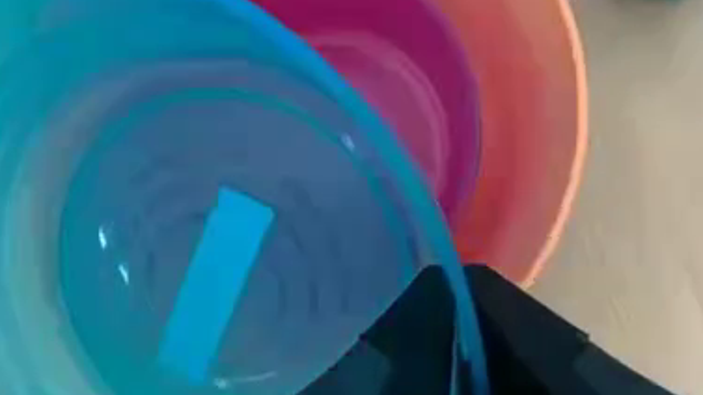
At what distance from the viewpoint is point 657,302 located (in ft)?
0.685

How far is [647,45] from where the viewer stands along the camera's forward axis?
0.728 feet

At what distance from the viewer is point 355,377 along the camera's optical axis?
66mm

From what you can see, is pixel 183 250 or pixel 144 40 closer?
pixel 144 40

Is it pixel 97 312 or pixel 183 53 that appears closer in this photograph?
pixel 183 53

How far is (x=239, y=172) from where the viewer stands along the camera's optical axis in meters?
0.141

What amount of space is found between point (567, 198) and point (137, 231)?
0.351 feet

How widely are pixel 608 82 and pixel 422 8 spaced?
0.085 metres

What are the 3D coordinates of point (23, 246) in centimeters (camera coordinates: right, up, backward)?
(-7.5, -1.1, -14.6)

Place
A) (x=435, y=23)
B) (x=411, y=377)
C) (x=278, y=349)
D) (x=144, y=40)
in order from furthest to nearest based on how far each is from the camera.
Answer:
(x=435, y=23), (x=278, y=349), (x=144, y=40), (x=411, y=377)

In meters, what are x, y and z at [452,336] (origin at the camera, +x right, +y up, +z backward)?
(0.013, -0.018, -0.077)

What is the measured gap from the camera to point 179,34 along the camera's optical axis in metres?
0.124

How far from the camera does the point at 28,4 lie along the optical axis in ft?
0.374

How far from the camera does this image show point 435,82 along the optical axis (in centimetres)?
20.0

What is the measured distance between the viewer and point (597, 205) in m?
0.218

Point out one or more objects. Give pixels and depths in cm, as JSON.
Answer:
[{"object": "translucent blue round plastic bowl", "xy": [120, 222], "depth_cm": 14.7}]

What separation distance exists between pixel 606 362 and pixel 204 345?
10.5 centimetres

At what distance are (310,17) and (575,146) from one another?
10.1 cm
